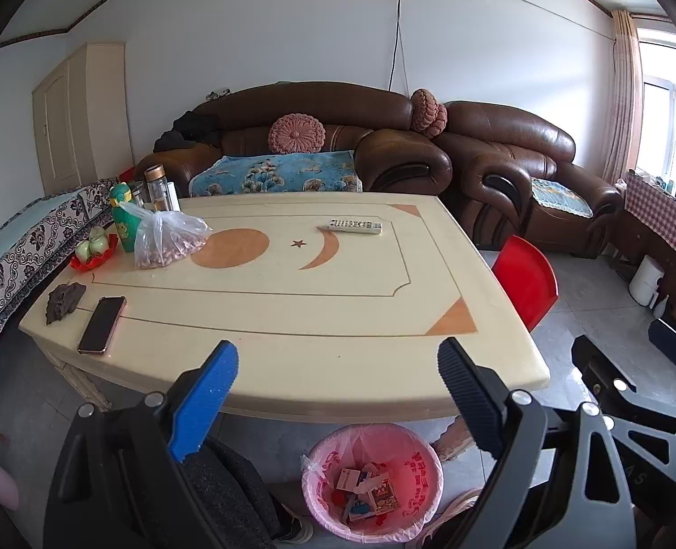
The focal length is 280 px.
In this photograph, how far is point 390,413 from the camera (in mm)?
355

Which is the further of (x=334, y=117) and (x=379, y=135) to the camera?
(x=334, y=117)

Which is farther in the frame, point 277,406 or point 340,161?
point 340,161

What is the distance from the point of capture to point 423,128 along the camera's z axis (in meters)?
1.708

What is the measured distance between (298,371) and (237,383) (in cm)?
9.2

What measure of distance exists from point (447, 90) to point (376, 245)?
1.904 metres

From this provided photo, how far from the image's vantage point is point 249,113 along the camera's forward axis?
1.659 meters

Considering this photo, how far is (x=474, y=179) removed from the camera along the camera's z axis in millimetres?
1291

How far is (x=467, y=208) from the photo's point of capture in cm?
140.3

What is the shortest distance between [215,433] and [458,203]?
1.593 m

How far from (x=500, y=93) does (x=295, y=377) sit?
8.302ft

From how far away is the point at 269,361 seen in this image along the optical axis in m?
0.399

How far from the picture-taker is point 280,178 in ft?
4.407

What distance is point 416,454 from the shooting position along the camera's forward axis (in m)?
0.464

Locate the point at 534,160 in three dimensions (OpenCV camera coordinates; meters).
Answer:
(1.545, -0.893, 1.621)

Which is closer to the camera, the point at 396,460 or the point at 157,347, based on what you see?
the point at 157,347

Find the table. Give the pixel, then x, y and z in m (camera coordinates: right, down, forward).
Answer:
(295,340), at (-0.068, 0.106, 0.434)

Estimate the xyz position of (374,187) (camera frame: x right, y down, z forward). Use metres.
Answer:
(0.189, -0.447, 1.366)
